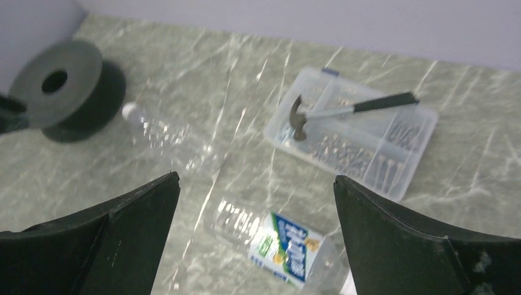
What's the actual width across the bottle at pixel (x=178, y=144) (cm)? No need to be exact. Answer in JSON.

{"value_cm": 7}

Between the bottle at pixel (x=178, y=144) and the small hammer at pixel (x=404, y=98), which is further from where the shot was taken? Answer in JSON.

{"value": "bottle"}

